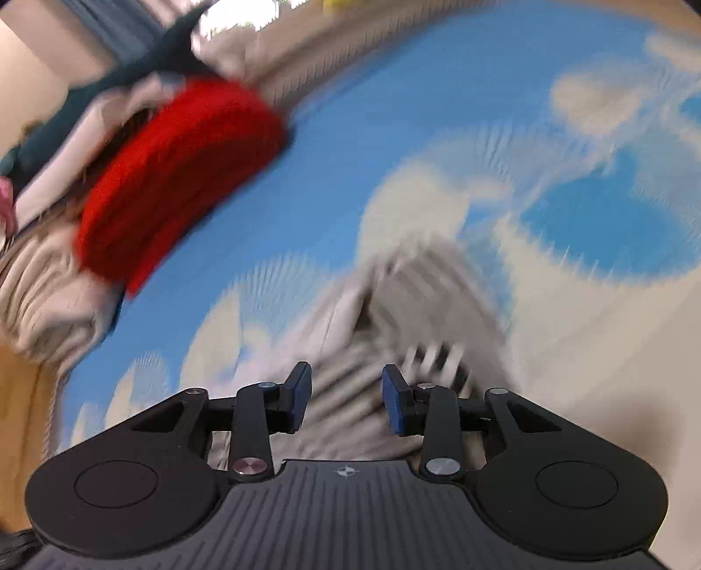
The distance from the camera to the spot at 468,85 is 42cm.
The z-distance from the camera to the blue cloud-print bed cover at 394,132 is 45cm.
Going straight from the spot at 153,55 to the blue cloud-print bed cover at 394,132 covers 61cm.
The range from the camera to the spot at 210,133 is 53cm.
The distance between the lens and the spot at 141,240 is 63cm.
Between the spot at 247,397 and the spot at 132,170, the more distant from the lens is the spot at 132,170.
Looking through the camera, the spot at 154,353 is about 50cm away.
